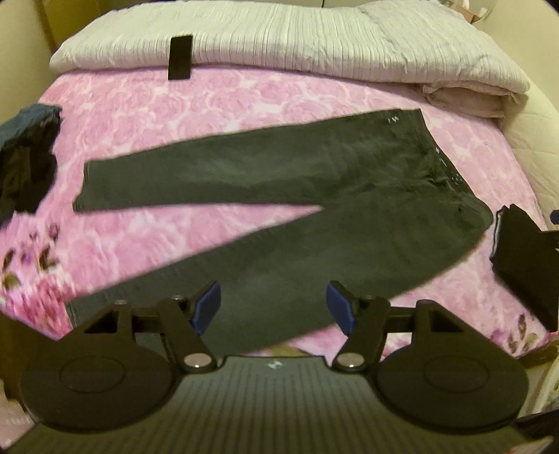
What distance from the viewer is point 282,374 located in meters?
0.06

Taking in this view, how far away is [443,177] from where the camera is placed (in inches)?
20.24

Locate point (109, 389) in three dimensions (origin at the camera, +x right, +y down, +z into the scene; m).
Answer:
(-0.043, 0.040, 0.048)

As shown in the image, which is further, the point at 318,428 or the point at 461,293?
the point at 461,293

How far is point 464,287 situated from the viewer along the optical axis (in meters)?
0.44

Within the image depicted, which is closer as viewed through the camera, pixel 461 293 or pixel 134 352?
pixel 134 352

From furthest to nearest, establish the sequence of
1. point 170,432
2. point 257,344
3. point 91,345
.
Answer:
1. point 257,344
2. point 91,345
3. point 170,432

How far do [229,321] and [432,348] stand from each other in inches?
14.60

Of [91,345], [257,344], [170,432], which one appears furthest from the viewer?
[257,344]

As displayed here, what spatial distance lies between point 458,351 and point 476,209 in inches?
21.89

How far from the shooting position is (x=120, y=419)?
0.132 ft

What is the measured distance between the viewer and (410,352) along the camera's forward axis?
6.6cm

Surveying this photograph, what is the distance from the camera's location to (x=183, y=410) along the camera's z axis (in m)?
0.05

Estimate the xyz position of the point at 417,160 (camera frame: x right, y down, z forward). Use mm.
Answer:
(322, -173, 537)

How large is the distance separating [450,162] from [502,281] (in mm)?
315

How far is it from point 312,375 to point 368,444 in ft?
0.09

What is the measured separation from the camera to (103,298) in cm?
37.3

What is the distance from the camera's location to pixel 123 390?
0.05m

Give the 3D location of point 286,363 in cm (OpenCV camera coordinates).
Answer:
(0.2, 3.6, 6.8)

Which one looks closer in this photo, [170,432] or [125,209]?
[170,432]

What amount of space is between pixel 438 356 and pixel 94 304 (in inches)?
19.19

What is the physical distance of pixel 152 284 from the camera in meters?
0.40

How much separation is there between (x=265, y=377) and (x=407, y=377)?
0.04 metres
